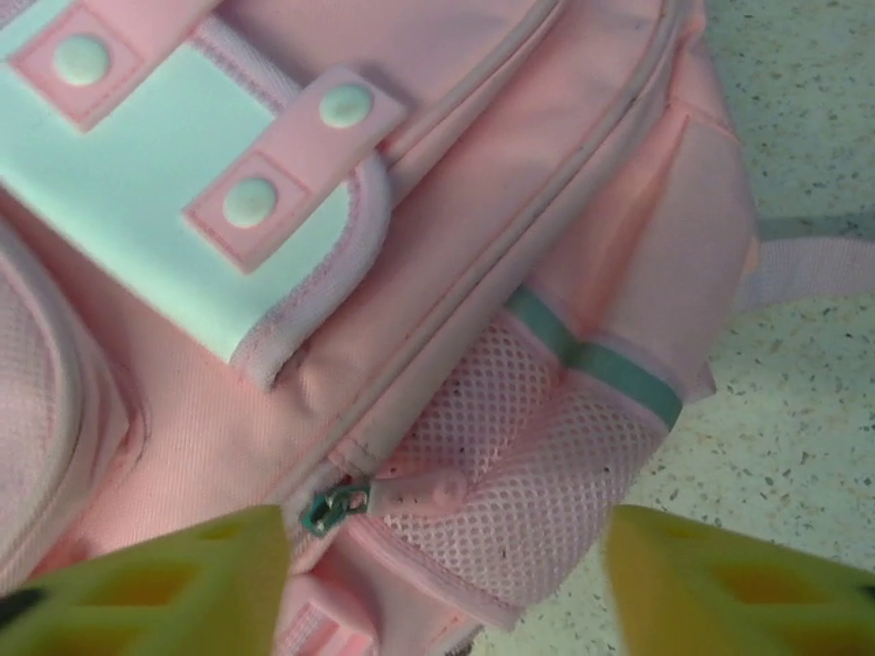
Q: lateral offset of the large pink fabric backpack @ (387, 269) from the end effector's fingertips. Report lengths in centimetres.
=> Left: 1.4 cm.
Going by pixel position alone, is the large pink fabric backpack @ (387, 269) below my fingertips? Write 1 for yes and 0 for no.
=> 0.
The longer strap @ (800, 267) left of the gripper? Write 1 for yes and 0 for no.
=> 0
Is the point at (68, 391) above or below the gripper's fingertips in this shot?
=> Above.
